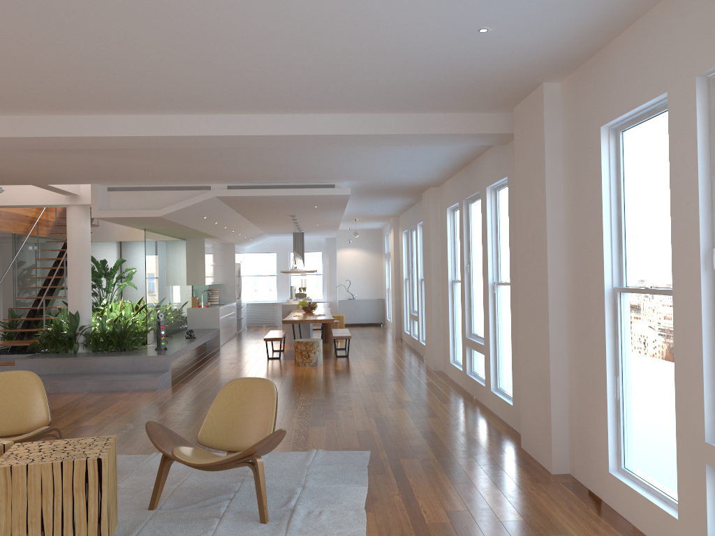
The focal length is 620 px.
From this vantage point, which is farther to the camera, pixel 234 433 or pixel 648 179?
pixel 234 433

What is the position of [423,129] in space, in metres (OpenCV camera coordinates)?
(0.56, -1.17, 5.22)

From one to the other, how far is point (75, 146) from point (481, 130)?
11.6 ft

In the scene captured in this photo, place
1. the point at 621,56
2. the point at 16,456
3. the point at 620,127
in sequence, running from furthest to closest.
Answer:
the point at 620,127 > the point at 621,56 > the point at 16,456

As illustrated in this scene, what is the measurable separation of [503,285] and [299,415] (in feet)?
8.10

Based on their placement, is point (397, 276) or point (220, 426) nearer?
point (220, 426)

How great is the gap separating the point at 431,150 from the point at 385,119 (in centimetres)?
126

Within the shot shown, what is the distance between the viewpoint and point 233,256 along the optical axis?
1550cm

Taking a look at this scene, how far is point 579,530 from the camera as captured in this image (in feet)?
11.3

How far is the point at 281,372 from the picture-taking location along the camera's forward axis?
930 centimetres

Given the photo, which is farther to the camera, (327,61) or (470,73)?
(470,73)

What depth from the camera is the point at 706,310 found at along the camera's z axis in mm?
2837

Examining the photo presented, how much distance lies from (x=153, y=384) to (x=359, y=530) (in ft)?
17.3

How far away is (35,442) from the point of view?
358 cm

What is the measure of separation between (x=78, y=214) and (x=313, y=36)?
22.9 ft

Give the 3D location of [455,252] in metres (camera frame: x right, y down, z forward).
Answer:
(1.35, -0.22, 8.49)

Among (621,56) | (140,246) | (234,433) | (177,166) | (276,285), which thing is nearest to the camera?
(621,56)

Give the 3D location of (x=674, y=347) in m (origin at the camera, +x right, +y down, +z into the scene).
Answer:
(1.57, 0.39, 3.07)

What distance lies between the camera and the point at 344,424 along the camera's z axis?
5986mm

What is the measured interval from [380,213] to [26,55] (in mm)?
9644

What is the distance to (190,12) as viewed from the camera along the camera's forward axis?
313 centimetres

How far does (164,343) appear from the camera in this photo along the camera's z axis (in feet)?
30.7

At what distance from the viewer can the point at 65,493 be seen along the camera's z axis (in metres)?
3.19
